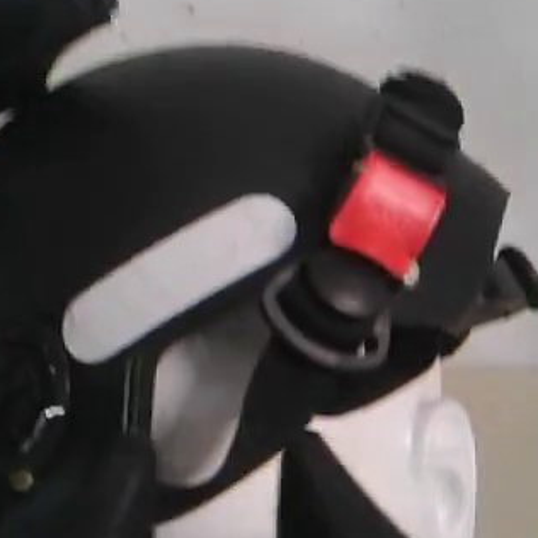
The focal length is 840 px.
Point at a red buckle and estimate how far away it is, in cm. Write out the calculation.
Pixel: (387, 220)
Endpoints: (349, 194), (429, 236)
Apparent size = sqrt((429 - 349)^2 + (236 - 194)^2) = 90 px
Actual size ≈ 2.2 cm
Depth = focal length * actual size / apparent size = 840 * 2.2 / 90 = 20.5 cm
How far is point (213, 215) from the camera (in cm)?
20.6
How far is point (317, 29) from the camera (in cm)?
68.8
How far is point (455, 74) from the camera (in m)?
0.64
